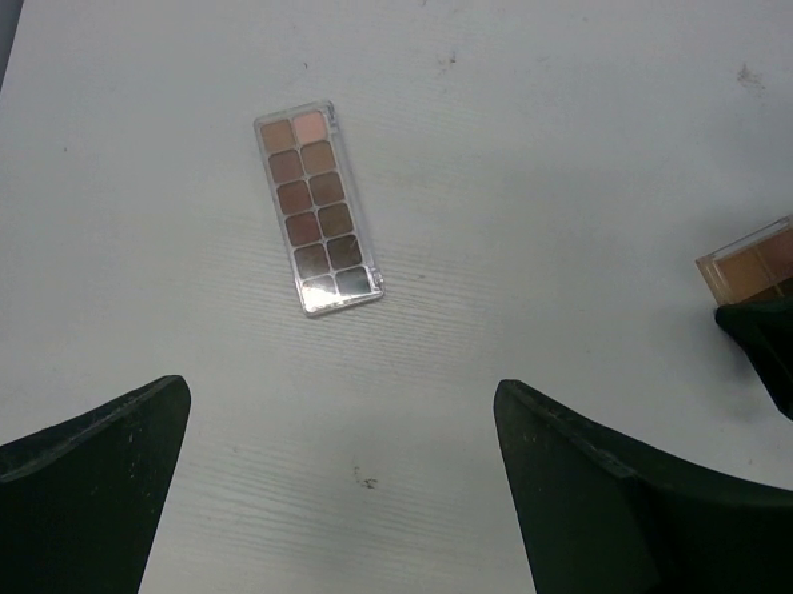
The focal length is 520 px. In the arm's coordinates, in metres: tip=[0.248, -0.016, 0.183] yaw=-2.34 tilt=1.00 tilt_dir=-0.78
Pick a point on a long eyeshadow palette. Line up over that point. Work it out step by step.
Long eyeshadow palette: pixel (337, 276)
Going straight down, the gripper lands at: (347, 388)
Offset right in the image ≈ -0.007 m
Offset up in the image ≈ 0.068 m
Image right, in the arm's axes = (cos(yaw), sin(yaw)) = (cos(-2.34), sin(-2.34)) = (-0.696, -0.718)
Image up, in the arm's axes = (-sin(yaw), cos(yaw)) = (0.718, -0.696)
Move = offset right × image right + offset up × image up = -0.007 × (-0.696, -0.718) + 0.068 × (0.718, -0.696) = (0.054, -0.042) m
Target = tip + move = (0.248, -0.016) + (0.054, -0.042) = (0.302, -0.058) m
Length of the move = √(0.054² + (-0.042)²) = 0.068 m
Lined up before moving (within 0.02 m)? 0.068 ≥ 0.02, so no
